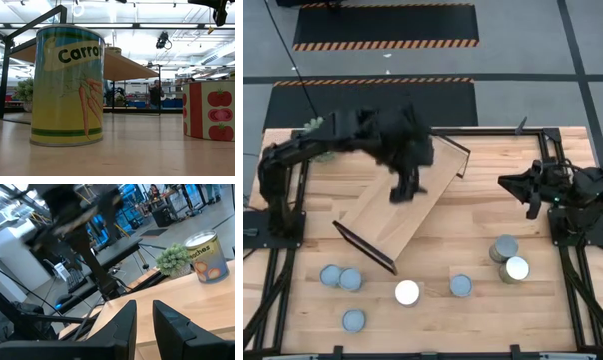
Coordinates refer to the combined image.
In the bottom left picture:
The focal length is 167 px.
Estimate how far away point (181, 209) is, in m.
4.78
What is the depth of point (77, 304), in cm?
104.7
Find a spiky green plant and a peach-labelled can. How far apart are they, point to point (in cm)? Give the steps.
Spiky green plant: pixel (176, 258), depth ≈ 66.4 cm
Peach-labelled can: pixel (206, 256), depth ≈ 33.7 cm
Difference in the image plane ≈ 4.2 cm
Depth difference = 66.4 - 33.7 = 32.7 cm
Distance = √(difference in the image plane² + depth difference²) = √(4.2² + 32.7²) = 33.0 cm
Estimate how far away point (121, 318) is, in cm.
7.7
